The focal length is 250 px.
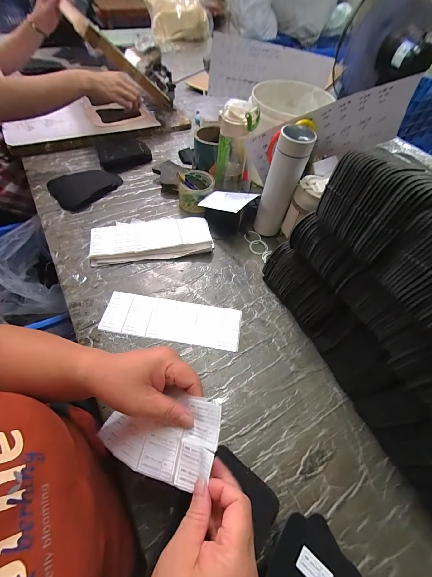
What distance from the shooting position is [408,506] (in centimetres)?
33.7

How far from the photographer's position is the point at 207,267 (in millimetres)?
549

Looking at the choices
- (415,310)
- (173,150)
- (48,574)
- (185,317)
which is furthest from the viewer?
(173,150)

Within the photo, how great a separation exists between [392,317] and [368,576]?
310mm

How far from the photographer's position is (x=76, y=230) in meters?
0.561

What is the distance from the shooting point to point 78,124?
29.53 inches

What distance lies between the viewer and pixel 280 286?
493 millimetres

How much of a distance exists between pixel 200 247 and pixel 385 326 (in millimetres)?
371

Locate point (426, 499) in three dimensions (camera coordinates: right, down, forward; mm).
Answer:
(284, 283, 334)

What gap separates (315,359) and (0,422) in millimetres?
436

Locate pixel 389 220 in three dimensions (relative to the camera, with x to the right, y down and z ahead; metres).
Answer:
(0.194, -0.076, 0.277)

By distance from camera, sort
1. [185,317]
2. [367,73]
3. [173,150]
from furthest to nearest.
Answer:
1. [367,73]
2. [173,150]
3. [185,317]

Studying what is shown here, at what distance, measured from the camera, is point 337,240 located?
350mm

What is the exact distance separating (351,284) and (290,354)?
16.9 cm

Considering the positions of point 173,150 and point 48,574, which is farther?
point 173,150

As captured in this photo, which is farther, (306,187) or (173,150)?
(173,150)

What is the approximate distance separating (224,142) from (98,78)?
13.27 inches

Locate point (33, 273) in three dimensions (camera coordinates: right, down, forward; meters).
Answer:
(-0.684, -0.057, 0.927)

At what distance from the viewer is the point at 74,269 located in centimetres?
50.7

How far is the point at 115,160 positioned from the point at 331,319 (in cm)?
68.6

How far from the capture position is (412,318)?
28.2 cm

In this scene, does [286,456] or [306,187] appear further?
[306,187]

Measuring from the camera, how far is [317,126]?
517mm
